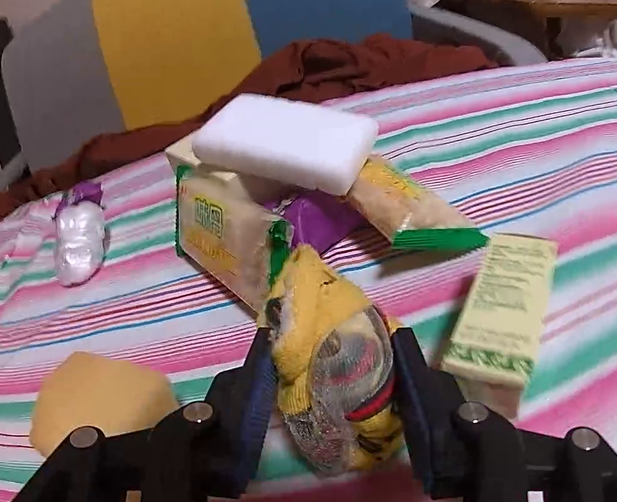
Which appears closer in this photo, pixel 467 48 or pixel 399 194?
pixel 399 194

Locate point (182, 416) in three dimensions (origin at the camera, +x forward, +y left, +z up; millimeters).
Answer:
(78, 29, -37)

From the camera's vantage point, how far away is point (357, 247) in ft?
0.724

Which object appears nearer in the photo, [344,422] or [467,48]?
[344,422]

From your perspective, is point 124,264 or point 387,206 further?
point 124,264

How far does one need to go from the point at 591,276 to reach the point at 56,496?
22.2 centimetres

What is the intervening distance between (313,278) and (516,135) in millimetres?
238

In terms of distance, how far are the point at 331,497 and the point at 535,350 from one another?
0.090m

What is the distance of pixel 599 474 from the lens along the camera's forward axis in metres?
0.051

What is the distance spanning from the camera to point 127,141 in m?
0.434

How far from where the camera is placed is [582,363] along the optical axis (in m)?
0.129

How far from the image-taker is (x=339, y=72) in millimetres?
537

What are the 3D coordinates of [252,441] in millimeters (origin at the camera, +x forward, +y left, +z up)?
(82, 14, -45)

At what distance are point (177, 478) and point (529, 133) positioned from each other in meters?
0.317

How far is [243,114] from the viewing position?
0.738ft

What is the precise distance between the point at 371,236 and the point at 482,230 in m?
0.065

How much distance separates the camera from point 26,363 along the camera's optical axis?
21.2 centimetres

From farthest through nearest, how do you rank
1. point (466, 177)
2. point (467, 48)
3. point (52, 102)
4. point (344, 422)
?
1. point (52, 102)
2. point (467, 48)
3. point (466, 177)
4. point (344, 422)

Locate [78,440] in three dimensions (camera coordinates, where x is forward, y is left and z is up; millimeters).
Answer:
(66, 50, -41)

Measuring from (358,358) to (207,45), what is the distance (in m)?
0.885

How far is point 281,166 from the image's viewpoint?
20.2cm

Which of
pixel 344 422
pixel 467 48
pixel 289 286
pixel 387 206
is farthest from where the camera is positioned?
pixel 467 48

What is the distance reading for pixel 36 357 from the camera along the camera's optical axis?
21.5 centimetres
